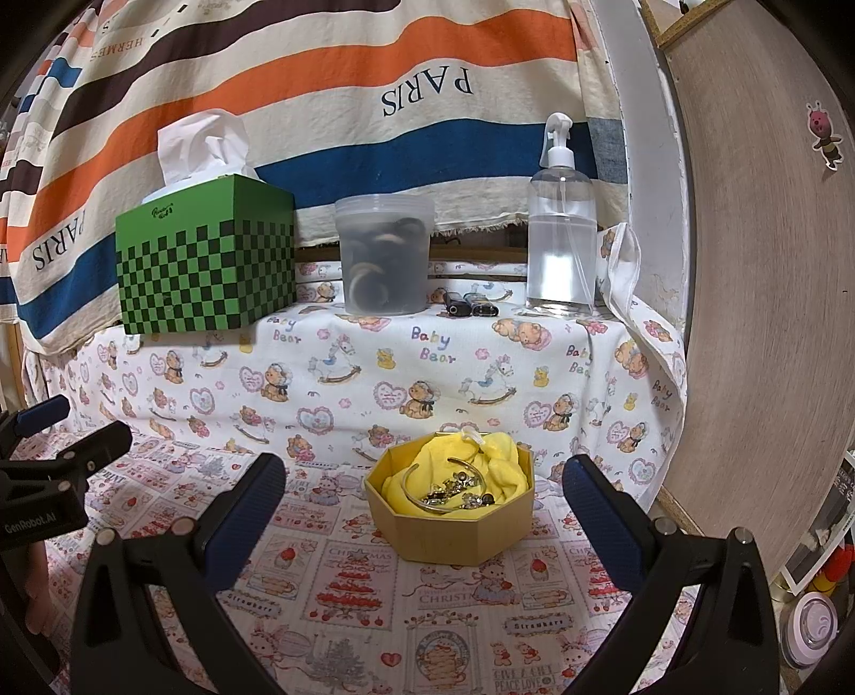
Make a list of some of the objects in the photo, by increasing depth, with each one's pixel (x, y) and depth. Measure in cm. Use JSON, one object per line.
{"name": "yellow octagonal box", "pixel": [437, 540], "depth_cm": 17.7}
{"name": "yellow cloth", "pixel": [497, 459], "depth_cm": 21.9}
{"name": "green checkered tissue box", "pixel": [218, 254], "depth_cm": 22.0}
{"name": "silver metal bracelet", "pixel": [438, 495], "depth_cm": 23.5}
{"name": "translucent plastic container", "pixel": [384, 239], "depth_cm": 25.7}
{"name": "small black object", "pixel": [456, 306], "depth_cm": 27.3}
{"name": "small black object", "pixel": [481, 306], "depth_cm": 27.5}
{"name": "clear spray bottle", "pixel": [562, 229], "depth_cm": 27.5}

